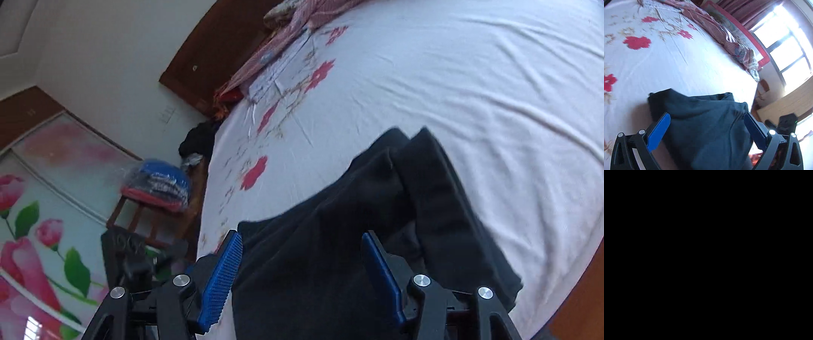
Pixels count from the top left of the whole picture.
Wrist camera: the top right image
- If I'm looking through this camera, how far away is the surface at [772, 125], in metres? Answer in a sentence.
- In camera coordinates, the surface at [772, 125] has a depth of 0.168 metres.
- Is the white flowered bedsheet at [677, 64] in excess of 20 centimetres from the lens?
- Yes.
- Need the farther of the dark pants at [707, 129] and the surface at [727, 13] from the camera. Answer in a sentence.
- Of the dark pants at [707, 129] and the surface at [727, 13], the one sitting further away is the surface at [727, 13].
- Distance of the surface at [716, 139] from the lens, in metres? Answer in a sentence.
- The surface at [716, 139] is at a depth of 0.170 metres.
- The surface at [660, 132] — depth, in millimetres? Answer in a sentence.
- The camera sees the surface at [660, 132] at a depth of 74 millimetres.
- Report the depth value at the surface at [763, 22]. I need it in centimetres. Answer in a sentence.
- Along the camera's viewing axis, the surface at [763, 22] is 139.4 centimetres out.
